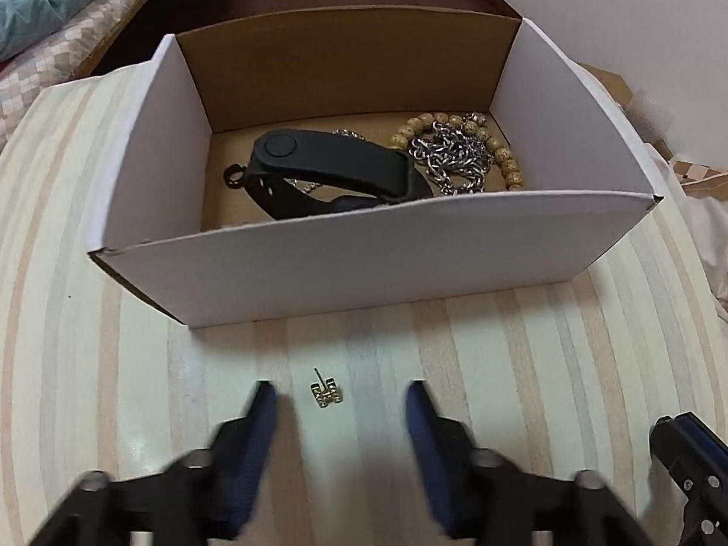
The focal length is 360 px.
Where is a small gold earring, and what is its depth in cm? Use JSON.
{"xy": [326, 394], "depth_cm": 13.5}
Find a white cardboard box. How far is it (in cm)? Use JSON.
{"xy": [397, 260], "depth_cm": 10.8}
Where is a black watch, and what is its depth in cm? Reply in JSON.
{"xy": [338, 172], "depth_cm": 10.9}
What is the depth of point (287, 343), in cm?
14.3
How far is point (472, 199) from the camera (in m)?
0.082
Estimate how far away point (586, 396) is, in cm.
13.0
